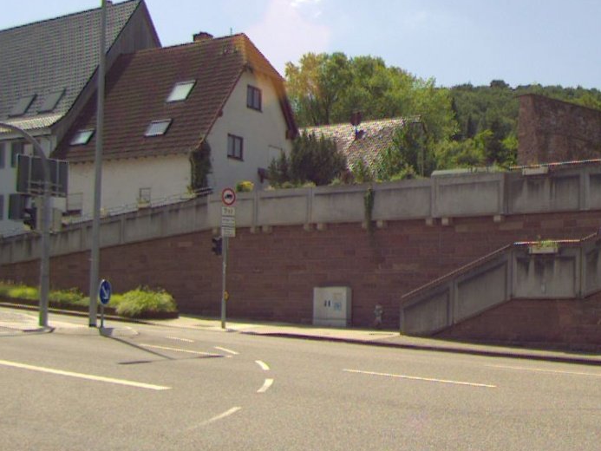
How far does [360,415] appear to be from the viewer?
354 inches

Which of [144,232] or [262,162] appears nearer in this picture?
[144,232]

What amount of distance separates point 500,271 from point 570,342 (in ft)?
8.92

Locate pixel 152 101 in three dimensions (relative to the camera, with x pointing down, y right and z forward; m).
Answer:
(-6.03, -7.48, 45.07)

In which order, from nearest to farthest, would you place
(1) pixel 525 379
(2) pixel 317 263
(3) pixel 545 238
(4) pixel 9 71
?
(1) pixel 525 379 → (3) pixel 545 238 → (2) pixel 317 263 → (4) pixel 9 71

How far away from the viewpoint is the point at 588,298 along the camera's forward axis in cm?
2134

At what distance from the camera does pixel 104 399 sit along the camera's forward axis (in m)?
10.1

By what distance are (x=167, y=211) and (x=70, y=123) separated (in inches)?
597

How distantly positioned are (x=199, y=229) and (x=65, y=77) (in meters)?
19.6

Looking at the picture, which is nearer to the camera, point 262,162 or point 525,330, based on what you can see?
point 525,330

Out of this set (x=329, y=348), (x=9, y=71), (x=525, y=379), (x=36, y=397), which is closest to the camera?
(x=36, y=397)

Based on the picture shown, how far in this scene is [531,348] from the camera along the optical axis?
20.3 meters

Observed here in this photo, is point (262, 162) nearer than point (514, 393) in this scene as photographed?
No

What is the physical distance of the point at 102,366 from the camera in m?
13.2

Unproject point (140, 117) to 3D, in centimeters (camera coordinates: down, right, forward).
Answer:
(-518, -794, 4451)

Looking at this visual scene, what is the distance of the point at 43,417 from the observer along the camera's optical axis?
29.1 feet

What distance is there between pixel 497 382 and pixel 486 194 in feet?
48.9

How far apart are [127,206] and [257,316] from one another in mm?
9314

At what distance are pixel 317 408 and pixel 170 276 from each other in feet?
86.7

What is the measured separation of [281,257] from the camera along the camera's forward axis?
3174cm

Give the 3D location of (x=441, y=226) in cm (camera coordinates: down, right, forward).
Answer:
(4, 468, 2779)

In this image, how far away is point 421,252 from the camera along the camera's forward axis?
2814 cm

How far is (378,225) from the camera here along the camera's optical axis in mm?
29279
